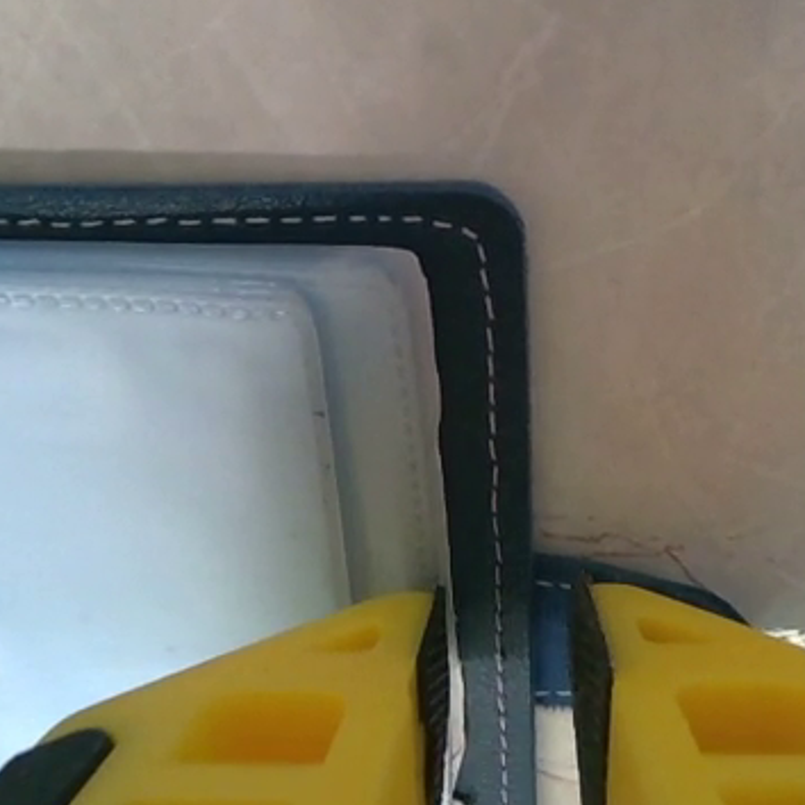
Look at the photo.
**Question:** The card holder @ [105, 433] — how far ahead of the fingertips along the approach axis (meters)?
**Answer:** 0.008 m

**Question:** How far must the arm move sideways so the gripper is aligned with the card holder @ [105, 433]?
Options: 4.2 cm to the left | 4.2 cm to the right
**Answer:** 4.2 cm to the left

